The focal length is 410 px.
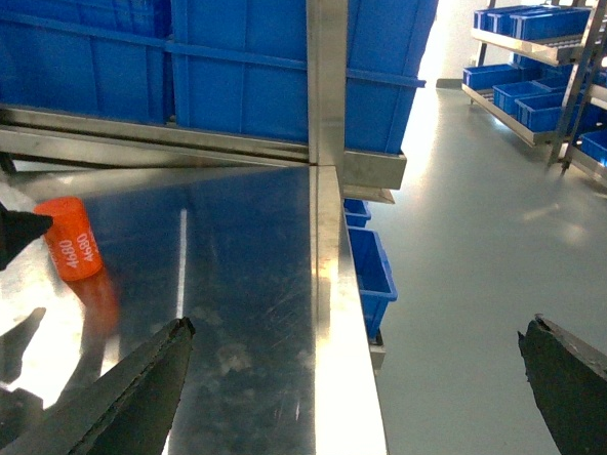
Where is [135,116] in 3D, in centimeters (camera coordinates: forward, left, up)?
(86.7, 34.8, 23.1)

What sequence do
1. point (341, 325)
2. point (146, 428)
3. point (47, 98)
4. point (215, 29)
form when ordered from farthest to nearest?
point (47, 98)
point (215, 29)
point (341, 325)
point (146, 428)

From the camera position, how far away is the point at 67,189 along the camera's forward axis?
2.280ft

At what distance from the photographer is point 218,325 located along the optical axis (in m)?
0.402

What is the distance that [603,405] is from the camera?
71 millimetres

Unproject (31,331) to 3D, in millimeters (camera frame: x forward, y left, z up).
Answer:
(399, 261, -100)

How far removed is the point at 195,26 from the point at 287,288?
531 mm

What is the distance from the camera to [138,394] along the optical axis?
0.080 metres

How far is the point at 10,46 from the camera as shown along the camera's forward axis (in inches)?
31.37

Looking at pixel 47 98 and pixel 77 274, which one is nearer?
pixel 77 274

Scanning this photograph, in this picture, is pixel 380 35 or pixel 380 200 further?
pixel 380 200

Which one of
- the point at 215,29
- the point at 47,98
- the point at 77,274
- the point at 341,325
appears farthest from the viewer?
the point at 47,98

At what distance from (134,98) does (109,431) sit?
888 millimetres

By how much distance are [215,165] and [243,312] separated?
1.408ft

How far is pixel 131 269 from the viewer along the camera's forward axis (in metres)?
0.487

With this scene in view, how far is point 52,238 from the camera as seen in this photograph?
1.446 ft

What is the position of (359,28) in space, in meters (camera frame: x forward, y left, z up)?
(0.727, -0.098, 0.352)

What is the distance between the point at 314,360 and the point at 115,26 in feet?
2.440

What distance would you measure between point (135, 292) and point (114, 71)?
562mm

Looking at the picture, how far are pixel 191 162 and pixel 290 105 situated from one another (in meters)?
0.218

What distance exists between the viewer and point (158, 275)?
477 millimetres

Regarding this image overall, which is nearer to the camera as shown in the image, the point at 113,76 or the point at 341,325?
the point at 341,325

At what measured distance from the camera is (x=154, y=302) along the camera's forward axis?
434mm
